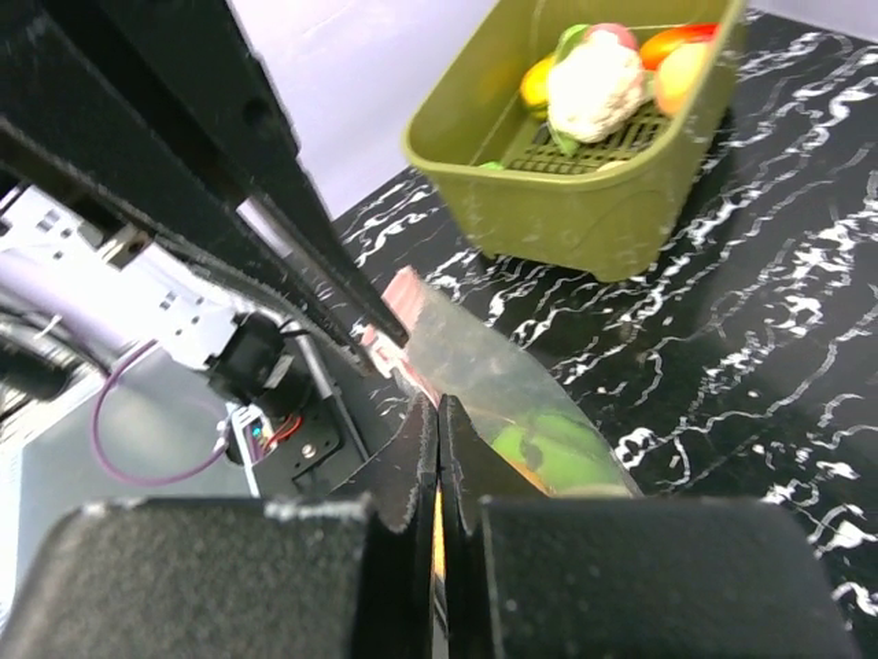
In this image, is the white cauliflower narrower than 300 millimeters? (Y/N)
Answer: Y
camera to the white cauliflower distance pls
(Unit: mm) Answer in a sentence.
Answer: Its depth is about 591 millimeters.
